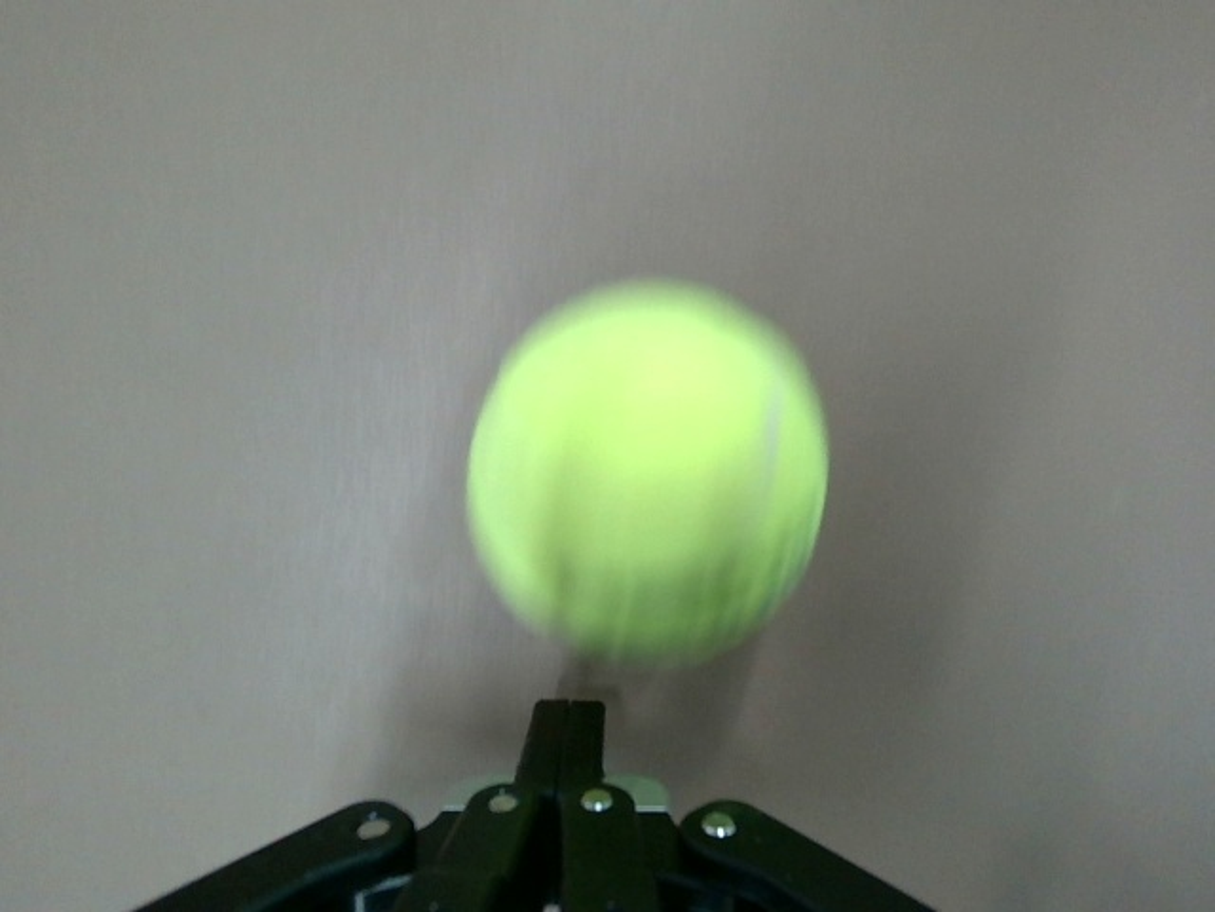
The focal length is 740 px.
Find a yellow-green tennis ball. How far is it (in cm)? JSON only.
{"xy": [648, 460], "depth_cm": 15.4}
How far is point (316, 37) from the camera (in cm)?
16.3
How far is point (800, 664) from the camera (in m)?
0.17
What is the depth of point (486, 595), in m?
0.16
